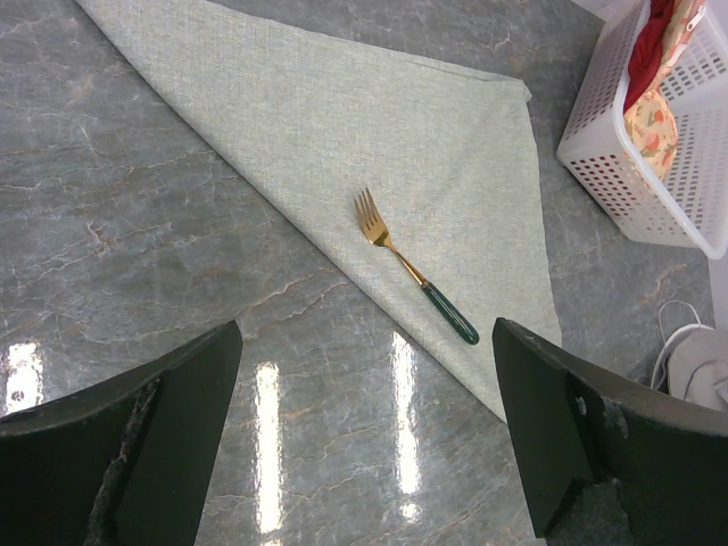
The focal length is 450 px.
camera-to-napkin at column 375, row 137 distance ... 413 mm
the spot at column 178, row 80 distance from viewpoint ... 322 mm
d(the spot at column 380, row 250, the napkin at column 375, row 137) ... 107 mm
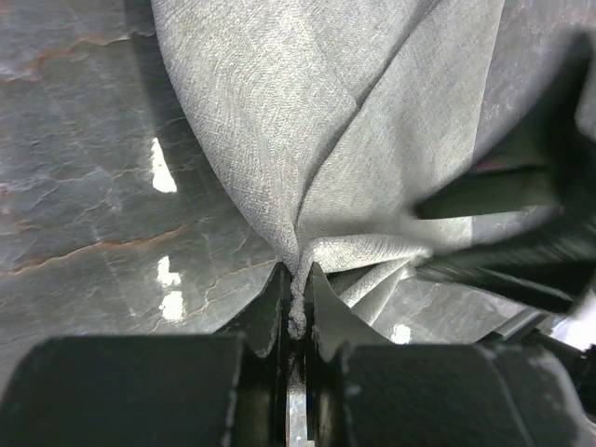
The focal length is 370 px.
camera-to-cloth at column 298, row 296 distance ... 106 mm
the napkin at column 354, row 121 distance from viewpoint ... 197 mm
d(the cloth at column 298, row 296, the napkin at column 354, row 121) ... 122 mm
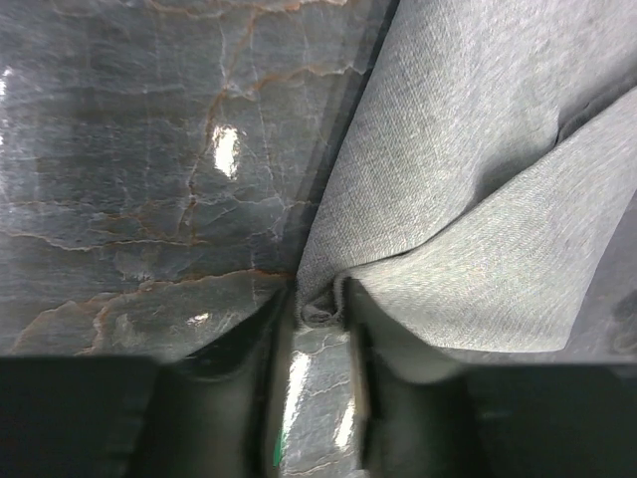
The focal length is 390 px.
camera-to-napkin at column 468, row 190 distance ... 155 mm
the spot at column 521, row 261 distance from viewpoint ... 192 mm
d(the spot at column 595, row 42, the napkin at column 468, row 190) ... 108 mm
